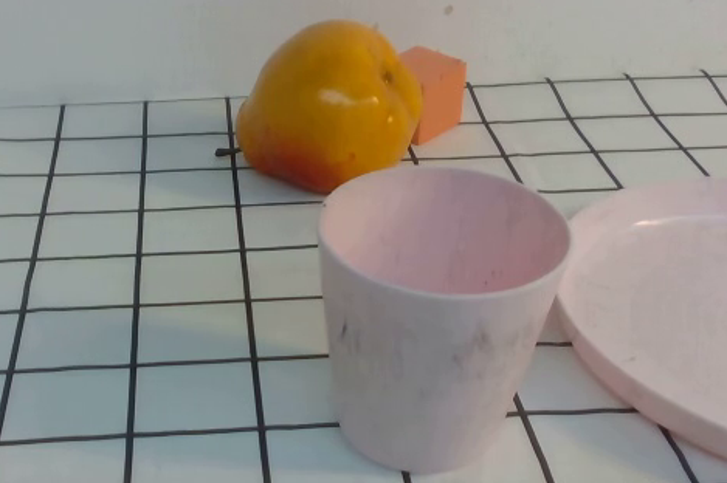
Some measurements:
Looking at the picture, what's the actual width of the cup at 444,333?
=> 0.068 meters
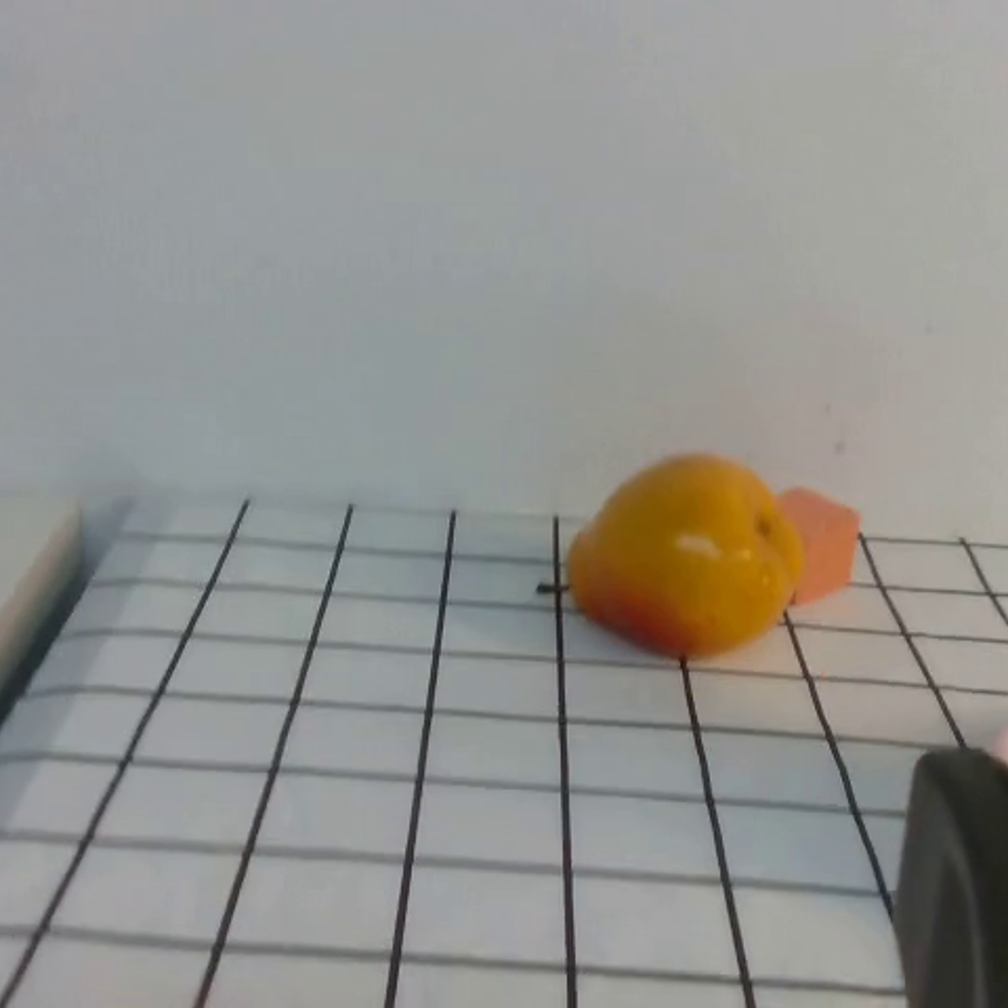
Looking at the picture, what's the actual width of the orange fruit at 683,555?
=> 0.078 meters
